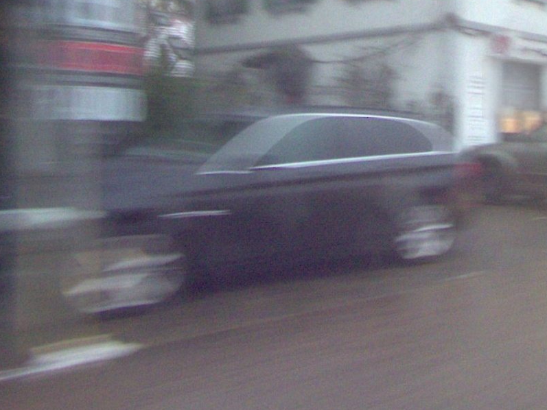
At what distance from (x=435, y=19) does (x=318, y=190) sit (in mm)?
8831

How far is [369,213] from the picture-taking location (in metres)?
6.07

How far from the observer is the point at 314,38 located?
1613 centimetres

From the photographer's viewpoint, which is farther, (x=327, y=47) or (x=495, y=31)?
(x=327, y=47)

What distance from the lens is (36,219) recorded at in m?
3.98

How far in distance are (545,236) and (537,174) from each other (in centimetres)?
244

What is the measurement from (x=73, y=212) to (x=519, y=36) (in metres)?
12.1

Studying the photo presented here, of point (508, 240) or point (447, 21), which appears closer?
point (508, 240)

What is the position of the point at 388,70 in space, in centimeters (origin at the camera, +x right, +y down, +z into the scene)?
(248, -279, 1437)

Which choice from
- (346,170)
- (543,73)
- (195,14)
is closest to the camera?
(346,170)

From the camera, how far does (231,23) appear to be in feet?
62.2

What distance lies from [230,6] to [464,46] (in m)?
8.71

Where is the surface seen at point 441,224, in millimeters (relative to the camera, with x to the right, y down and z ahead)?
(1634, 179, 6548)

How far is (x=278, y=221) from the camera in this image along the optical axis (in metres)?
5.37

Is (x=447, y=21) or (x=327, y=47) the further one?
(x=327, y=47)

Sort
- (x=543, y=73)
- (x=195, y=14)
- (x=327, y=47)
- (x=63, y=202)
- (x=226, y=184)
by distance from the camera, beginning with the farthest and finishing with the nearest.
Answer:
(x=195, y=14) → (x=327, y=47) → (x=543, y=73) → (x=226, y=184) → (x=63, y=202)

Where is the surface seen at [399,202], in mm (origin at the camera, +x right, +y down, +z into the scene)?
(1136, -24, 6048)

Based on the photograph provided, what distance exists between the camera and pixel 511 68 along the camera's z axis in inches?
550

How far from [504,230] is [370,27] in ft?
25.9

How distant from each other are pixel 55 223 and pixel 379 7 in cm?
1160

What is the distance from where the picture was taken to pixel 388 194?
605 cm

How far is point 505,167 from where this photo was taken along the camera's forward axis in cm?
1058

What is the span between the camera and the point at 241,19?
18.5 meters
